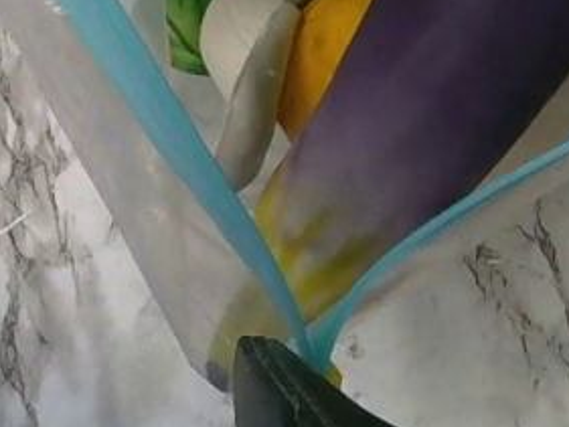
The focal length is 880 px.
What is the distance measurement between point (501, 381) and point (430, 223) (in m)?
0.149

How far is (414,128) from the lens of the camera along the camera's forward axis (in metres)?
0.171

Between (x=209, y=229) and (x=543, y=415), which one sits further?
(x=543, y=415)

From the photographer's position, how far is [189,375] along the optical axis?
0.345 m

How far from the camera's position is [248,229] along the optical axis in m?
0.143

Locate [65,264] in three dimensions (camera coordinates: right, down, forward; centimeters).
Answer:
(-9.7, 2.2, 37.7)

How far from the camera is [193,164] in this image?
0.447ft

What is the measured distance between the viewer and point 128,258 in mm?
365

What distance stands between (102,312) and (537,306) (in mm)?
170

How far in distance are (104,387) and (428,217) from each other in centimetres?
22.6

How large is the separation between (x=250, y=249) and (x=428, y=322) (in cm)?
18.1

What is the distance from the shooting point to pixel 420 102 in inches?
6.75

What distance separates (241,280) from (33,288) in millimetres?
253

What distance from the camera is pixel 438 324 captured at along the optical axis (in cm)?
31.4

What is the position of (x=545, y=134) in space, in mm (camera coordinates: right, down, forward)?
(51, -16, 189)

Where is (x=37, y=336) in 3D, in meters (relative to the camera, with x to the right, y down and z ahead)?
(-0.110, 0.055, 0.376)

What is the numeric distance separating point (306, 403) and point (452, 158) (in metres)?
0.075

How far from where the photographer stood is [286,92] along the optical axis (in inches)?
9.20

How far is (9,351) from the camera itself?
381 mm
